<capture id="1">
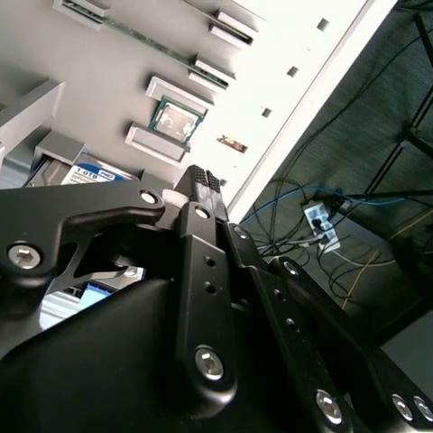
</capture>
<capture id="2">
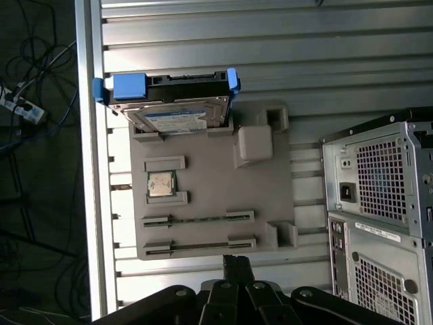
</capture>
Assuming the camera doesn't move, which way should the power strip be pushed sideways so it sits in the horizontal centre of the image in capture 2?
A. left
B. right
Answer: B
